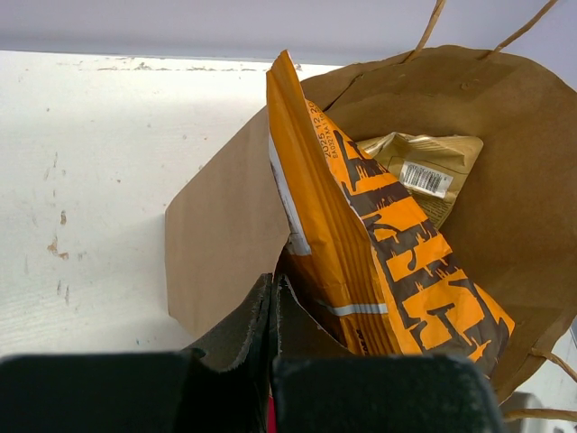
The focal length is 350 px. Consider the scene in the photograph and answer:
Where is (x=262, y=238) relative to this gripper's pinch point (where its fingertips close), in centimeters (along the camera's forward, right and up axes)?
(0.5, -0.6, 1.6)

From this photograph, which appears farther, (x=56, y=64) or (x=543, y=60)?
(x=543, y=60)

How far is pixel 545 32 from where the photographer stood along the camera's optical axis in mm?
671

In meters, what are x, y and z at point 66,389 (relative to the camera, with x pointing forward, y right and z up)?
(0.031, -0.021, -0.015)

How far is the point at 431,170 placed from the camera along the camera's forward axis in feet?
0.97

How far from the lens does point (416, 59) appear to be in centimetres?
20.9

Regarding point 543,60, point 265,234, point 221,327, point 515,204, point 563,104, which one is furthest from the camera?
point 543,60

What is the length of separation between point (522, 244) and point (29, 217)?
1.503 ft

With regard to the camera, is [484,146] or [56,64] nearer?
[484,146]

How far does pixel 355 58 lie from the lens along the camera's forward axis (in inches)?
24.09

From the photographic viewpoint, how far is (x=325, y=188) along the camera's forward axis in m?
0.13

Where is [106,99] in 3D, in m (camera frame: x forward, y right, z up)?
(0.418, -0.225, 0.144)

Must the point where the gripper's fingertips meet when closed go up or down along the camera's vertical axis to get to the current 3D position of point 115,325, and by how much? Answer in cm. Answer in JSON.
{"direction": "down", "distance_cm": 8.6}

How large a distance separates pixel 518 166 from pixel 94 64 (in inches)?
18.49

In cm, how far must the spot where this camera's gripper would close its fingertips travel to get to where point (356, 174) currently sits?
6.0

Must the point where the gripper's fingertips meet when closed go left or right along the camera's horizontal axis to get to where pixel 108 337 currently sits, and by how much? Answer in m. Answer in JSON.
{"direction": "left", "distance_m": 0.183}

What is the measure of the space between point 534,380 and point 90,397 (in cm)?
75.4

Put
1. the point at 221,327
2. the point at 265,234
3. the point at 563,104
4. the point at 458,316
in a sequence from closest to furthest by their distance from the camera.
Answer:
the point at 221,327
the point at 265,234
the point at 458,316
the point at 563,104

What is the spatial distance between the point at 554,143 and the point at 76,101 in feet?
1.56

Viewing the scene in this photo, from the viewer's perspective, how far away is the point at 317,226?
0.417ft

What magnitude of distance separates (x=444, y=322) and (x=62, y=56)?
0.49m

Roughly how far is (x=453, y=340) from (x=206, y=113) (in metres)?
0.41

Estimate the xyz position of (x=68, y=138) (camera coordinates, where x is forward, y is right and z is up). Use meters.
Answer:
(0.390, -0.253, 0.091)

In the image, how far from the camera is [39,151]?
375mm

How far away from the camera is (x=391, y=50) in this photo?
63.5cm

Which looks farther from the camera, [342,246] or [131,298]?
[131,298]

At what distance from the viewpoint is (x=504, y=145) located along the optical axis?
287 millimetres
